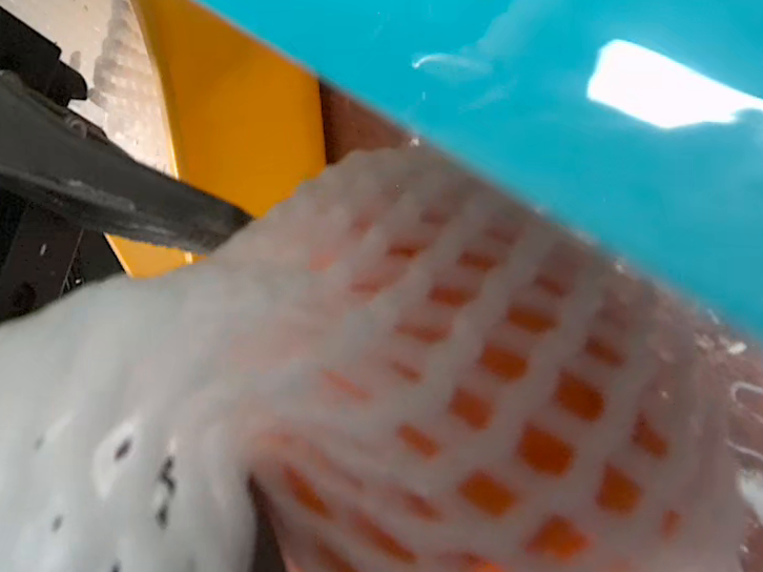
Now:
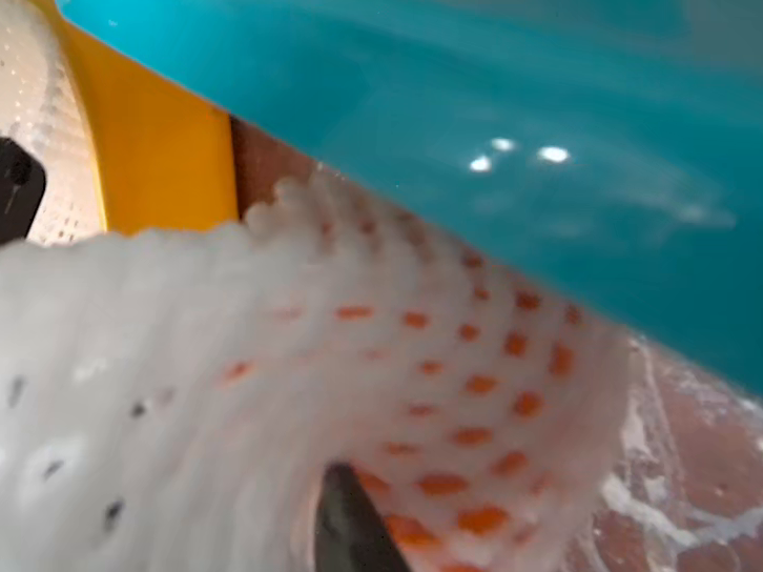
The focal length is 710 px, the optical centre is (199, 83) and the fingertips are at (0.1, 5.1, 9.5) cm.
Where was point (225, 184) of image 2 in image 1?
[312, 138]
